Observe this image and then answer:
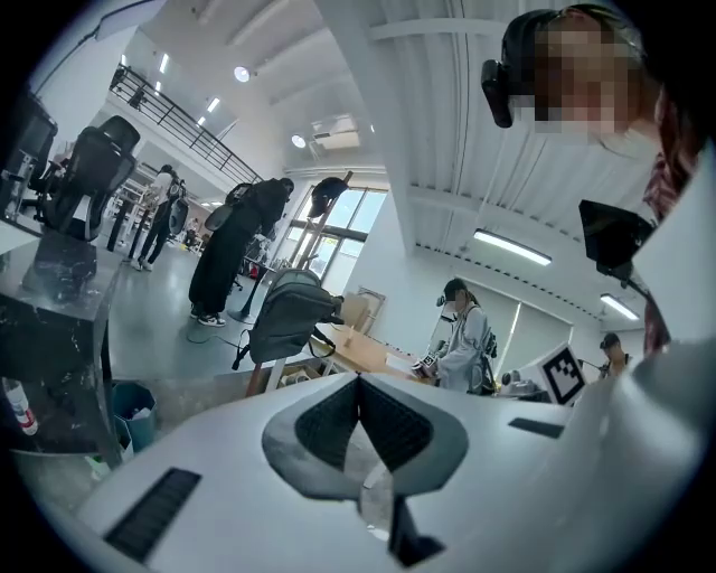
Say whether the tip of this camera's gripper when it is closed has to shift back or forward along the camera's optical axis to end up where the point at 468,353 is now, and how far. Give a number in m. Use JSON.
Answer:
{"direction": "forward", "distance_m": 0.795}

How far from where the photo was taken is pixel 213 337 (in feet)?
3.77

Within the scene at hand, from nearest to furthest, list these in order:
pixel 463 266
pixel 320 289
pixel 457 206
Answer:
pixel 320 289 → pixel 457 206 → pixel 463 266

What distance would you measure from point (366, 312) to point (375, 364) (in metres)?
2.95

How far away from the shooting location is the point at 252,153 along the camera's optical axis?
4419 mm

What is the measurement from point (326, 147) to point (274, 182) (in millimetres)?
5439

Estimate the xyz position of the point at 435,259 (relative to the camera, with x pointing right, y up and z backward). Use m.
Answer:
(1.883, 0.752, -3.808)

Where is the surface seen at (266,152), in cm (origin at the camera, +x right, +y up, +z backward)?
(-331.0, 504.9, -473.7)

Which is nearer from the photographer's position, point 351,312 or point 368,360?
point 368,360

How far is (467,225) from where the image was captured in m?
2.44

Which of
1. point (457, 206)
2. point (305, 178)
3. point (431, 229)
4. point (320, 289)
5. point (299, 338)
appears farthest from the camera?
point (305, 178)

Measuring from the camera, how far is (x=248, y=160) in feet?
14.78

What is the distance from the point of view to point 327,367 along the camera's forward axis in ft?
6.38

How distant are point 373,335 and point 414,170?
130.58 inches

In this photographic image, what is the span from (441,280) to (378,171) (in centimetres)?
382.5

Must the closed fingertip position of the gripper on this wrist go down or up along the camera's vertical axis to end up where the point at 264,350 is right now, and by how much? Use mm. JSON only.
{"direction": "down", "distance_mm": 211}

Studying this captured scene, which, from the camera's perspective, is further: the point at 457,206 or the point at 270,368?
the point at 457,206

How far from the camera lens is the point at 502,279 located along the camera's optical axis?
3195 mm

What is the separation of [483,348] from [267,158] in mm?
7853

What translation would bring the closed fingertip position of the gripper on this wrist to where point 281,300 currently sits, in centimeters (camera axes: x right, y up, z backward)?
(-28.1, 1.7, -46.7)

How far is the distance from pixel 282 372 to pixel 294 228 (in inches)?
221.35

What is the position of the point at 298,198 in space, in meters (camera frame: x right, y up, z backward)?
(-2.263, 3.519, -5.816)

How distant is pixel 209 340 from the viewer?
1.08 m

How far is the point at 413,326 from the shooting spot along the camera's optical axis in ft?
11.92

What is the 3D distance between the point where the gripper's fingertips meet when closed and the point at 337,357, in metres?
0.90

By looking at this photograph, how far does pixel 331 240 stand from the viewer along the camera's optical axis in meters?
5.30

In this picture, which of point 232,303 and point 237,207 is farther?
point 232,303
